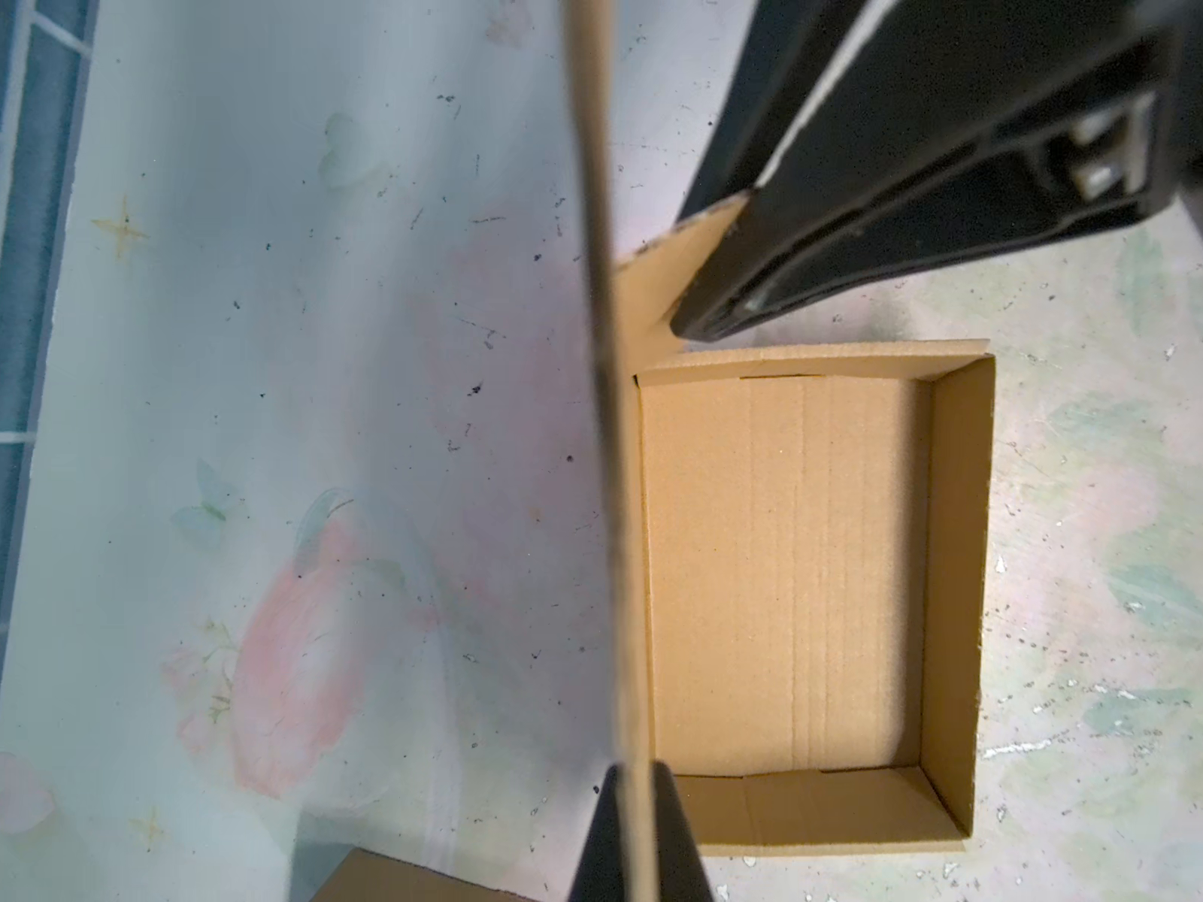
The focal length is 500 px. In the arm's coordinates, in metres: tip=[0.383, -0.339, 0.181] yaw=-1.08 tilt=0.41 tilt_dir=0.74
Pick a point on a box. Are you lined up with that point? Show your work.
Box: at (806, 461)
Spot straight below the gripper: (663, 576)
Gap right in the picture: about 0.069 m
Gap up in the picture: about 0.054 m
Picture right, in the arm's axes = (cos(yaw), sin(yaw)) = (cos(-1.08), sin(-1.08)) = (0.471, -0.882)
Picture up, in the arm's axes = (-sin(yaw), cos(yaw)) = (0.882, 0.471)
Move = gap right * picture right + gap up * picture up = 0.069 * (0.471, -0.882) + 0.054 * (0.882, 0.471) = (0.080, -0.035) m
Goal = tip + move = (0.383, -0.339) + (0.080, -0.035) = (0.463, -0.374) m
Distance to move = sqrt(0.080^2 + (-0.035)^2) = 0.087 m
Lined up (within 0.02 m)? 0.087 >= 0.02, so no
